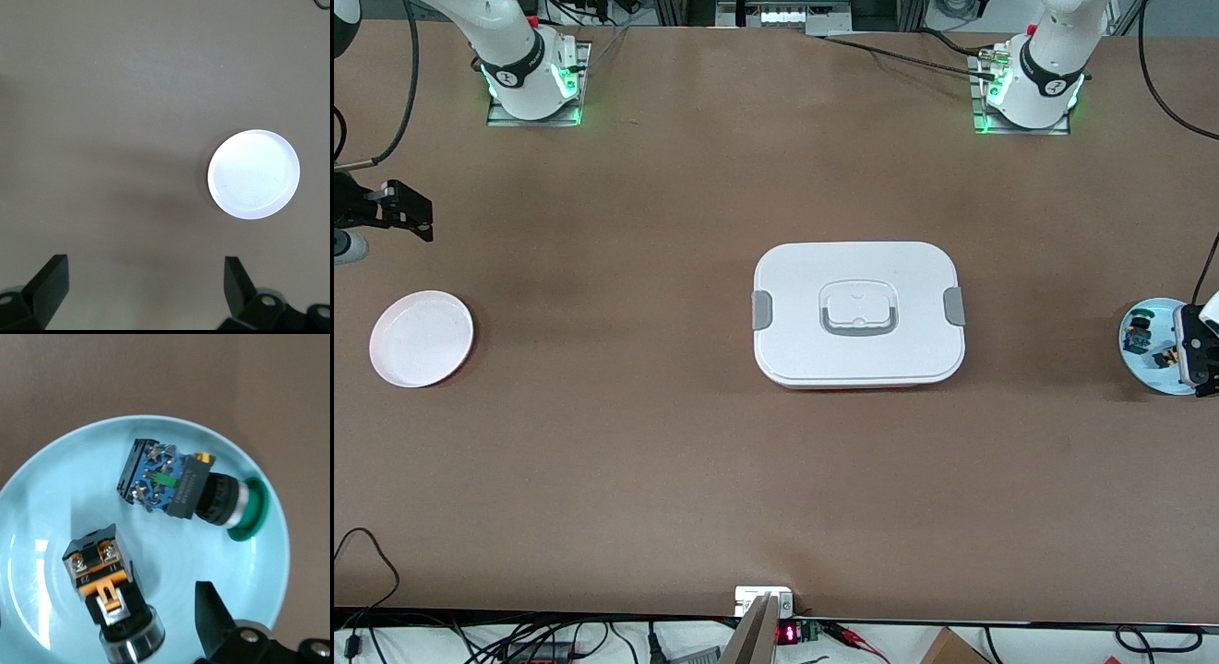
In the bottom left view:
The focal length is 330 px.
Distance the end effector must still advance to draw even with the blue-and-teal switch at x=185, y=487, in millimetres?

10 millimetres

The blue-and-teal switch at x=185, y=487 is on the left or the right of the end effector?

right

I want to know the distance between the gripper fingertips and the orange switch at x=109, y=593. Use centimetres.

0.6 centimetres

